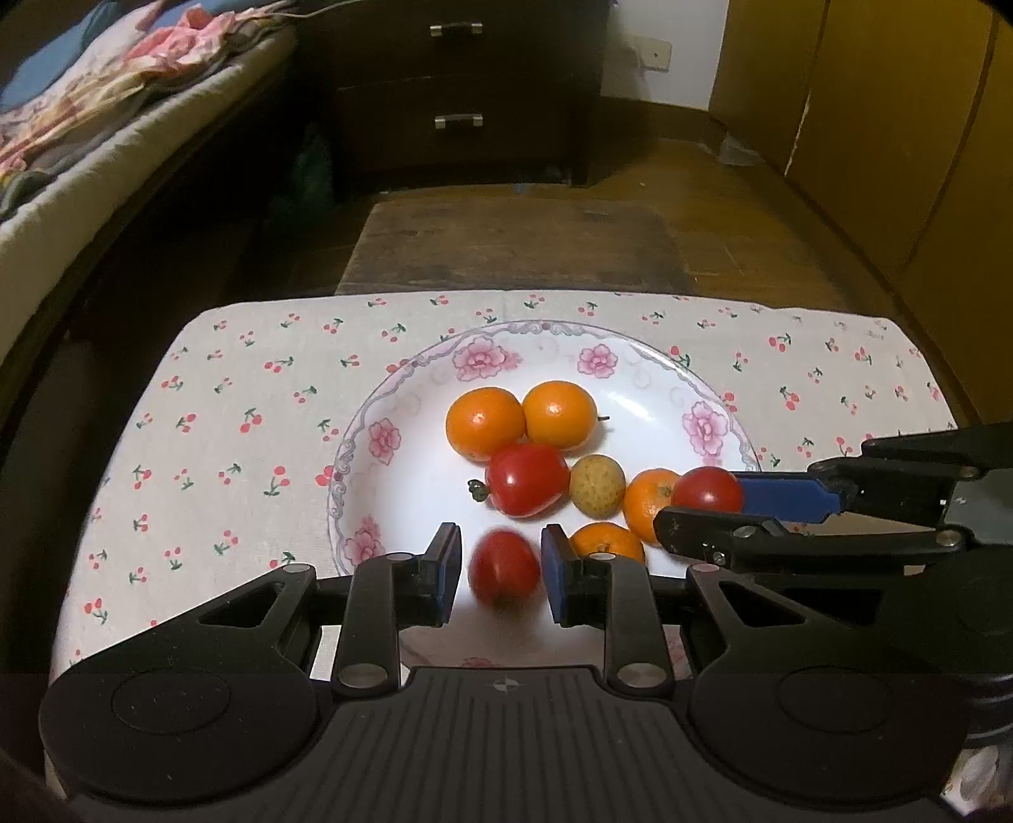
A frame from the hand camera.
> Horizontally in the photo, is the path from the cherry-print cloth seen at (240, 405) to the yellowish fruit seen at (597, 484) to the right or to the left?
right
> With the stemmed tomato seen at (525, 478) as the destination, does the small round emblem travel closer to the camera or farther from the camera?
farther
> Is the flowered plate seen at (381, 437) a place that the small round emblem reaches by moving closer to the camera or farther from the camera?
farther
> in the image, relative to the cherry-print cloth seen at (240, 405), is the stemmed tomato seen at (525, 478) left or right?
right
> In image coordinates, is the blurred tomato seen at (503, 566) located right or left of the cherry-print cloth seen at (240, 405)?
right
